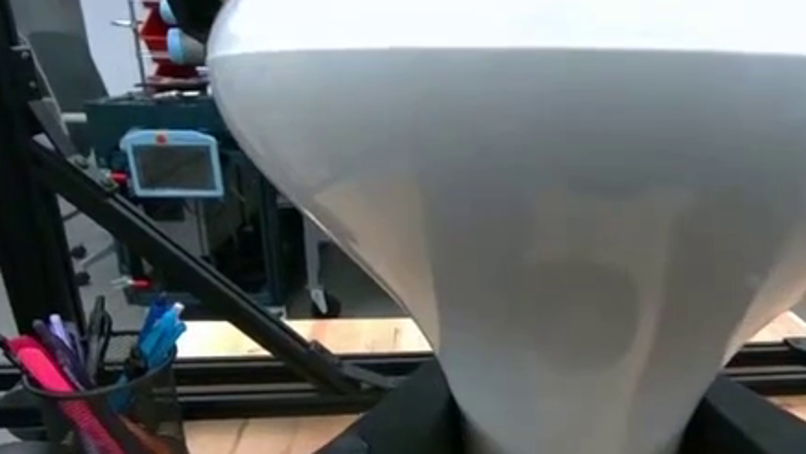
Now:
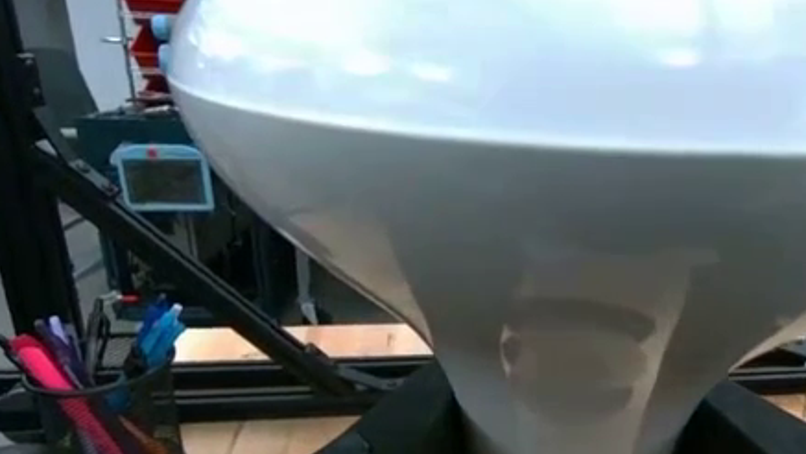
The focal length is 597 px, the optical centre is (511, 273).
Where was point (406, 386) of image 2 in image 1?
on the gripper
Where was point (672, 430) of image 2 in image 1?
on the gripper
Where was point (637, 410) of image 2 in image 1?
moved
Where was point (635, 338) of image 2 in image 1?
moved
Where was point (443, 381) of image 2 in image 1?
on the gripper
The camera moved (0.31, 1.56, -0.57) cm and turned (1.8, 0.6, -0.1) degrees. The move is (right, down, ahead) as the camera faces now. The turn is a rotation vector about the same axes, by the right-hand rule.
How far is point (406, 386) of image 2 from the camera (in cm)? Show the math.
Same point in image 1: it moves with the camera, so can't triangulate
Depth ≈ 8.8 cm
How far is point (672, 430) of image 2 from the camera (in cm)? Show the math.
Same point in image 1: it moves with the camera, so can't triangulate
Depth ≈ 7.8 cm
